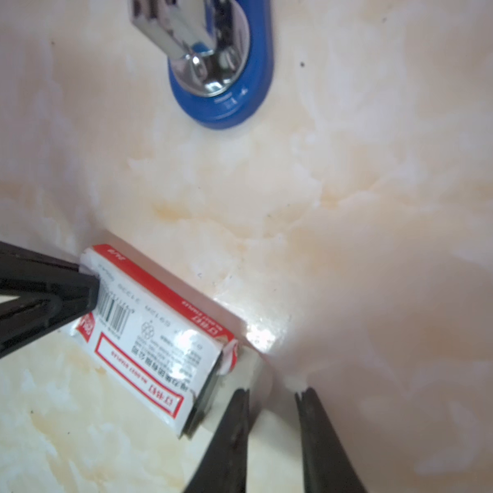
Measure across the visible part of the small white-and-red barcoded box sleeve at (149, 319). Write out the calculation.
Real span: about 3.9 cm
Edge pixels: (112, 370), (172, 290)
Apparent span = sqrt((172 - 112)^2 + (370 - 290)^2) = 100 px
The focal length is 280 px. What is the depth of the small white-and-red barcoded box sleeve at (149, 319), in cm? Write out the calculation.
Depth = focal length * real span / apparent span = 280 * 3.9 / 100 = 10.9 cm
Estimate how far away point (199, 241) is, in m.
0.106
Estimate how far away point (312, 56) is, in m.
0.088
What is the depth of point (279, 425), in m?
0.103
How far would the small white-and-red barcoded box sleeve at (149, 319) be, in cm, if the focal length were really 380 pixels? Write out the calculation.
Depth = focal length * real span / apparent span = 380 * 3.9 / 100 = 14.8 cm
